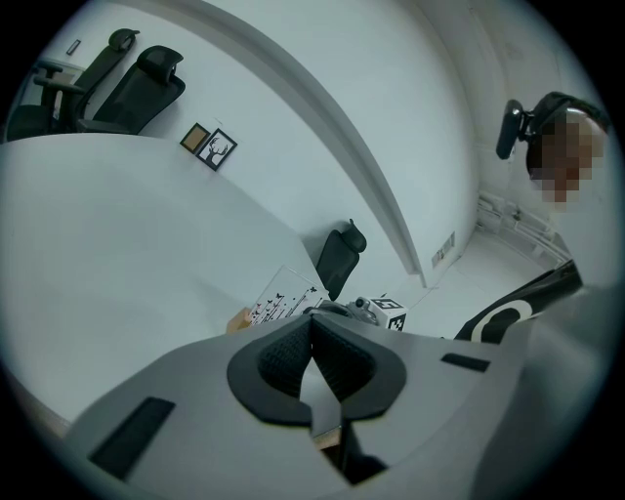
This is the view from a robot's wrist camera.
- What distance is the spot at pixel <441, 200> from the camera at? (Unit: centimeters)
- 117 centimeters
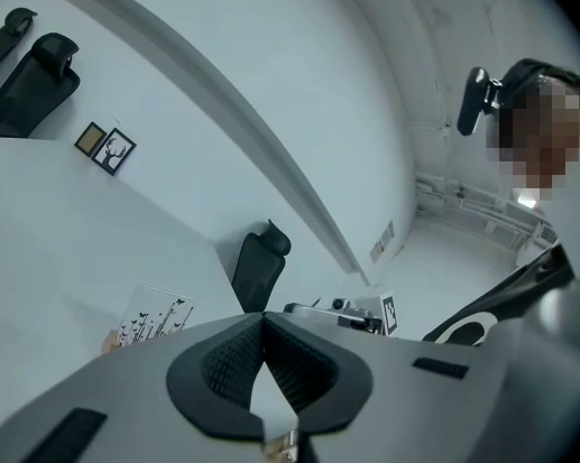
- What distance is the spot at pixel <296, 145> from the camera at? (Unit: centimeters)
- 93 centimeters
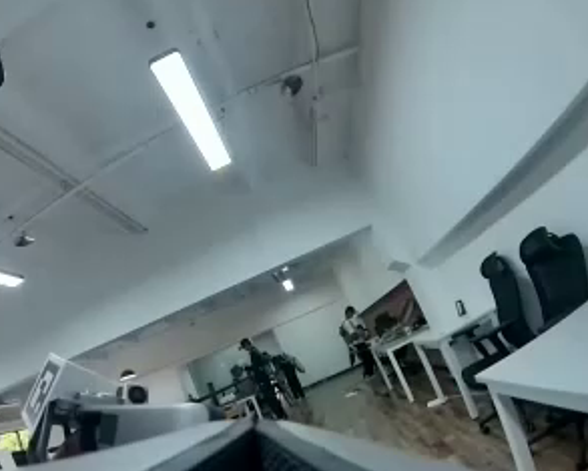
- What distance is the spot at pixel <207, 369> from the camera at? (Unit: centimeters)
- 456 centimeters
